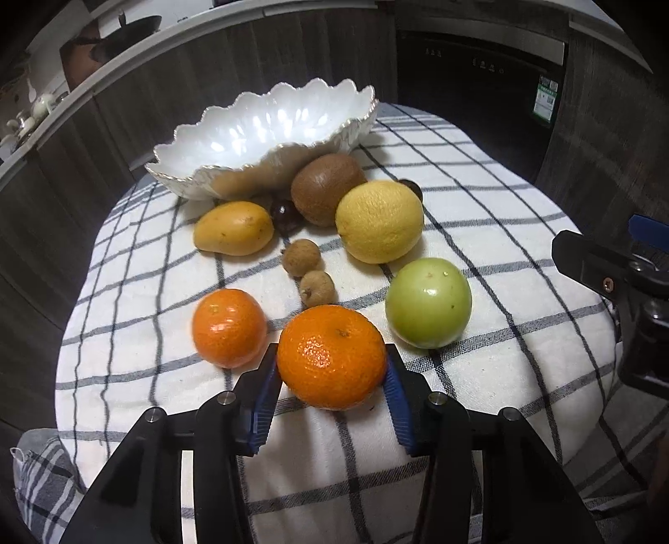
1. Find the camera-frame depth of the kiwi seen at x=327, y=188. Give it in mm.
It's 174 mm away.
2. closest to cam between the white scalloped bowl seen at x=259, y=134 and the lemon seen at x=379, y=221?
Should be the lemon.
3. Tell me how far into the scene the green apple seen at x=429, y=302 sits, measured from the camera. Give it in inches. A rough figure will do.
The depth is 4 in.
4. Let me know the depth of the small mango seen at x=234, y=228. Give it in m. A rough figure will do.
Its depth is about 0.17 m.
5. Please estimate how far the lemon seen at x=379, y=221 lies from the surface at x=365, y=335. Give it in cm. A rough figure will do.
~7 cm
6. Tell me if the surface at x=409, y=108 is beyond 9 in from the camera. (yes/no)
Yes.
